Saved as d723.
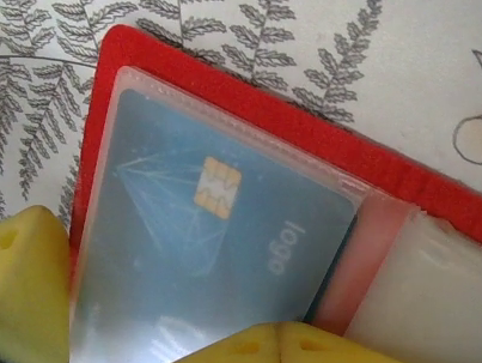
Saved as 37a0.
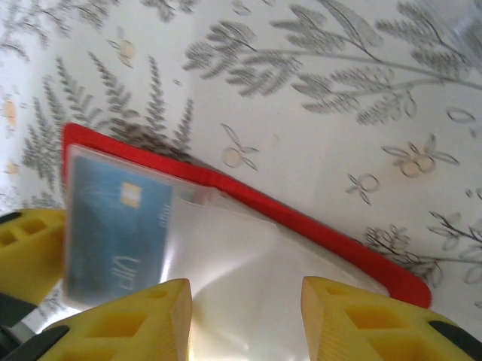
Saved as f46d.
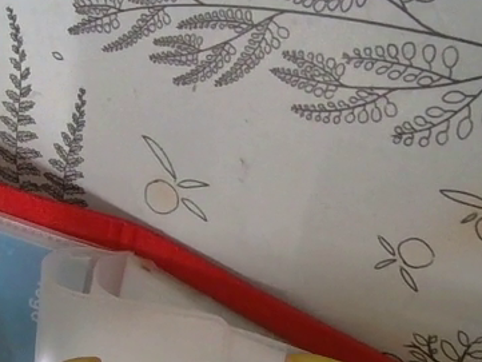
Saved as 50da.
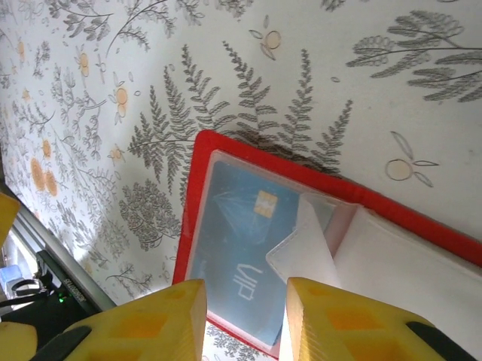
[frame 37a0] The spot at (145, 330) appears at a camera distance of 6 centimetres.
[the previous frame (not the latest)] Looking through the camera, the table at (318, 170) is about 10 centimetres away.
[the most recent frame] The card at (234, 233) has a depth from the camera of 14 centimetres.
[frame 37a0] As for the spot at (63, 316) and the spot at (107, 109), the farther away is the spot at (63, 316).
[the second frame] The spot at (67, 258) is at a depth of 15 centimetres.
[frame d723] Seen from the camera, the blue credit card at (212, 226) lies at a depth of 10 centimetres.
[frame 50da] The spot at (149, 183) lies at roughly 20 centimetres from the camera.
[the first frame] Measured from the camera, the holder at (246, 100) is 9 centimetres away.
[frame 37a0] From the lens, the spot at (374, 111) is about 9 centimetres away.
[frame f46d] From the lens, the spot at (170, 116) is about 11 centimetres away.
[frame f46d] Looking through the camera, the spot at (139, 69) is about 11 centimetres away.
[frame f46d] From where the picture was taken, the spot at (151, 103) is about 11 centimetres away.
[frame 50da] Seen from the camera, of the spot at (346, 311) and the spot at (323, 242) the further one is the spot at (323, 242).
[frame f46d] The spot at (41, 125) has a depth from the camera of 12 centimetres.
